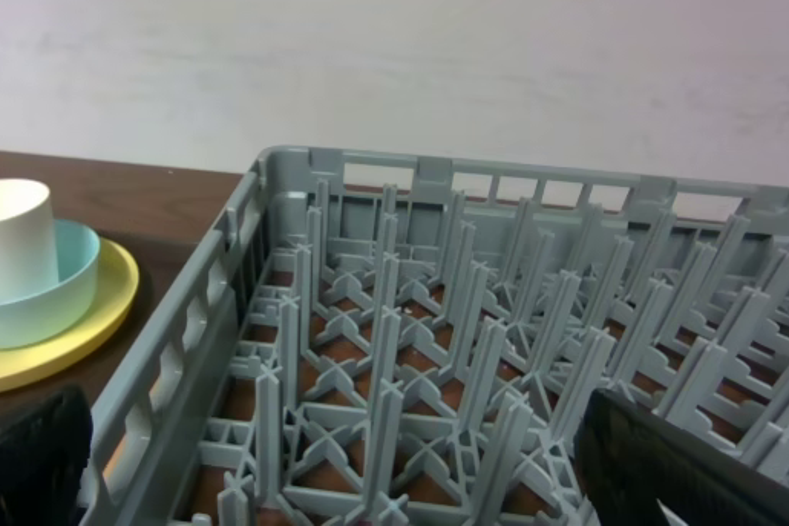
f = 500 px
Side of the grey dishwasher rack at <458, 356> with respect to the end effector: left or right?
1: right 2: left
1
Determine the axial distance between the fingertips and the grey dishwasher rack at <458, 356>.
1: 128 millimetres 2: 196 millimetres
2
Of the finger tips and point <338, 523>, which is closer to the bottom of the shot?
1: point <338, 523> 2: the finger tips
1
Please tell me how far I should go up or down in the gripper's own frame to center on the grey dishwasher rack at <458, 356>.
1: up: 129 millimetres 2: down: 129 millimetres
2
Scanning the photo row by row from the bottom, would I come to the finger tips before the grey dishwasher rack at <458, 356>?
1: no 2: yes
2
